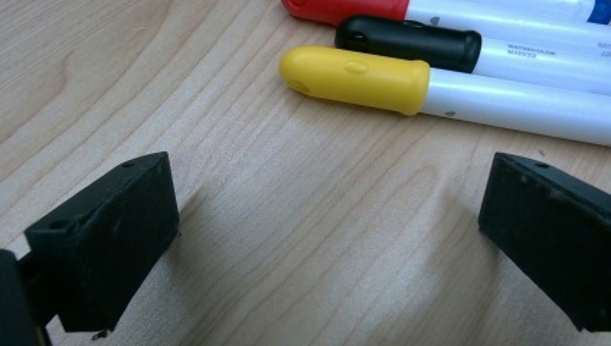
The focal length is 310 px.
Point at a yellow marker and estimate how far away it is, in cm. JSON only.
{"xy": [353, 78], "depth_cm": 9.7}
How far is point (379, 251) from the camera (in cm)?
9.1
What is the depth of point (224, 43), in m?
0.121
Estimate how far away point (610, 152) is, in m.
0.104
